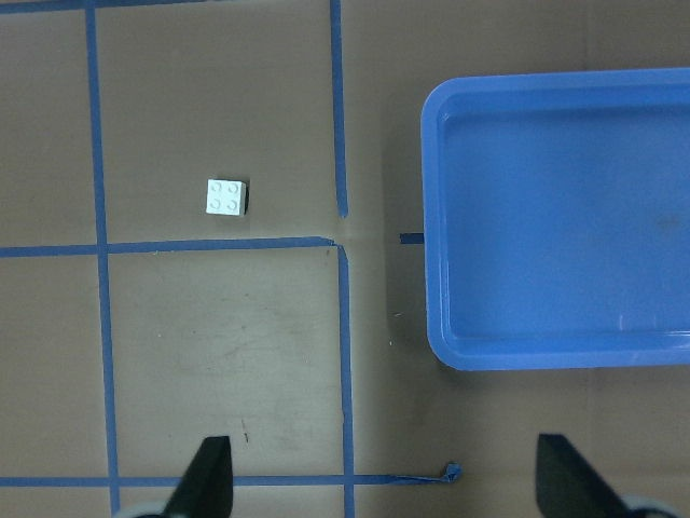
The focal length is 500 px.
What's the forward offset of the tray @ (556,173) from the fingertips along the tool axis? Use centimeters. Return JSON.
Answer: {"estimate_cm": 33.4}
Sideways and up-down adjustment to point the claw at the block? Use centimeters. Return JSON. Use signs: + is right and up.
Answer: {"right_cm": -13.1, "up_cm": 8.2}
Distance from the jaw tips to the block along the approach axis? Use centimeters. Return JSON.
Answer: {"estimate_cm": 33.1}
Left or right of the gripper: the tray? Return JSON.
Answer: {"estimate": "right"}
